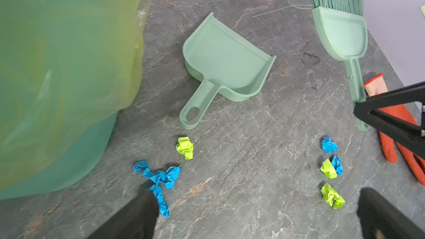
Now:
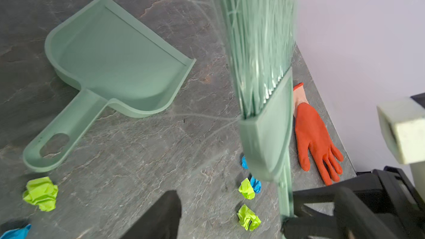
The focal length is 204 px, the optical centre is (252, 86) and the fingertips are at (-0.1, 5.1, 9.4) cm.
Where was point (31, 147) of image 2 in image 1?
[182, 113]
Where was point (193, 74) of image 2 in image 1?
[274, 68]
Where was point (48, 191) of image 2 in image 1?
[188, 145]
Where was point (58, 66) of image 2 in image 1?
[190, 63]
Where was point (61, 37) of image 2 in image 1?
[189, 45]
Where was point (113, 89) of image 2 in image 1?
[221, 79]
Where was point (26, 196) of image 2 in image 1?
[178, 147]
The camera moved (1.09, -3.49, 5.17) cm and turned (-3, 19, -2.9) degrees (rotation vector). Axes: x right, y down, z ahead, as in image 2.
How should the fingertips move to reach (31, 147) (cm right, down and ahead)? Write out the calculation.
In image 1: (182, 113)
Lens distortion: small
Corrected for the turn = (182, 113) rotated by (3, -19, 2.9) degrees = (92, 100)
Parallax in x = 92 - 31 = 61 px
Pixels from centre = 92 - 252 = -160 px
Depth = (focal length · move right - pixels from centre · move ahead) / parallax = (204 · 1.09 - (-160) · 5.17) / 61 = (222.36 - (-827.2)) / 61 = 1049.56 / 61 = 17.2 cm
Right of the camera ≈ -18.8 cm
Down from the camera ≈ 4.8 cm
From the fingertips = (right, down, depth) - fingertips = (-18.8, 4.8, 17.2) - (-0.1, 5.1, 9.4) = (-18.7, -0.3, 7.8) cm
Between the fingers? no
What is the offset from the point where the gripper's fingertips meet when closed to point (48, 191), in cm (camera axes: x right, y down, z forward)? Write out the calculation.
In image 1: (188, 145)
Lens distortion: small
Corrected for the turn = (188, 145) rotated by (3, -19, 2.9) degrees = (100, 138)
Parallax in y = 138 - 191 = -53 px
Pixels from centre = 138 - 86 = 52 px
Depth = (focal length · move down - pixels from centre · move ahead) / parallax = (204 · (-3.49) - 52 · 5.17) / (-53) = (-711.96 - 268.84) / (-53) = -980.8 / (-53) = 18.5 cm
Right of the camera ≈ -18.7 cm
Down from the camera ≈ 8.9 cm
From the fingertips = (right, down, depth) - fingertips = (-18.7, 8.9, 18.5) - (-0.1, 5.1, 9.4) = (-18.6, 3.8, 9.1) cm
Between the fingers? no
